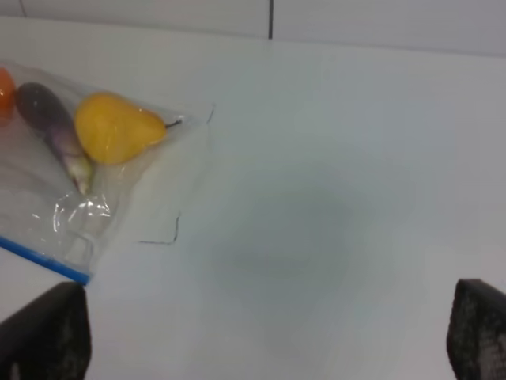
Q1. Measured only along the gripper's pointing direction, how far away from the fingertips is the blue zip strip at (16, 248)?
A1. Looks like 0.309 m.

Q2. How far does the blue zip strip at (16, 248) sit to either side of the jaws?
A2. Around 0.217 m to the left.

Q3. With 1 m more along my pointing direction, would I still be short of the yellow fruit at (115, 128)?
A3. no

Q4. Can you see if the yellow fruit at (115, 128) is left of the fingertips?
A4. yes

